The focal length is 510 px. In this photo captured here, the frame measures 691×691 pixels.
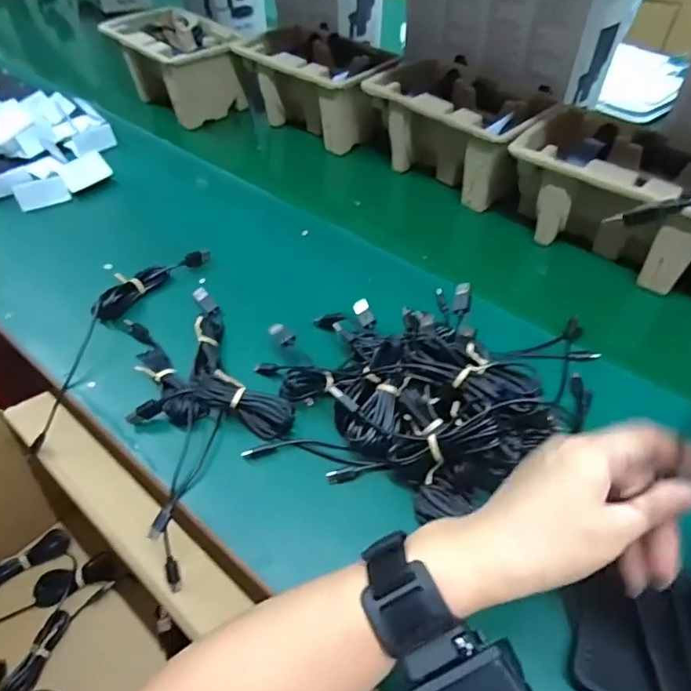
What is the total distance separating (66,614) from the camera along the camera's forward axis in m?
0.588

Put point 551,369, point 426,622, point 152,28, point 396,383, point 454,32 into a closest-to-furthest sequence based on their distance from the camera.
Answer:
point 426,622
point 396,383
point 551,369
point 454,32
point 152,28

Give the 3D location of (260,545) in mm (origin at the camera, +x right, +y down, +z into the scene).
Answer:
(-68, 160, 408)

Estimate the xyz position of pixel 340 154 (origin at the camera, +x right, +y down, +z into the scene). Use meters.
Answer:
(-0.007, -0.284, 0.760)

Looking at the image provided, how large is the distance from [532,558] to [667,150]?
1.762 feet

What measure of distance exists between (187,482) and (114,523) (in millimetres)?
98

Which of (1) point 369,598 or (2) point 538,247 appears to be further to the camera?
(2) point 538,247

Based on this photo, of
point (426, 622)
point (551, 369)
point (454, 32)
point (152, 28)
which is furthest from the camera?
point (152, 28)

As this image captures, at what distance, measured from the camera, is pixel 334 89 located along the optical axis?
27.17 inches

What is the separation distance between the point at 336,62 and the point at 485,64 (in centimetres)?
22.4

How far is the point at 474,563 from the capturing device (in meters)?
0.237

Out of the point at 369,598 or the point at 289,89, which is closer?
the point at 369,598

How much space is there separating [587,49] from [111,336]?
678 millimetres

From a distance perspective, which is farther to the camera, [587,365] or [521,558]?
[587,365]

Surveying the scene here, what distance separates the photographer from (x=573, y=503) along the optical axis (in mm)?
234

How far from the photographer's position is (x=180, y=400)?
444 mm

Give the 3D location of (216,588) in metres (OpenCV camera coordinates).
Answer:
(-0.104, 0.197, 0.412)

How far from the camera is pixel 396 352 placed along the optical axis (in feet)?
1.353

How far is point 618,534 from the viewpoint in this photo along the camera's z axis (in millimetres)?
232

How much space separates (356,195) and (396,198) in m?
0.063

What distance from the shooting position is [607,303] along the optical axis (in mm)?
560

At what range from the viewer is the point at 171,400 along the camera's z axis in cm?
44.9

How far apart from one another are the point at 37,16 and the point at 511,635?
1.907 metres
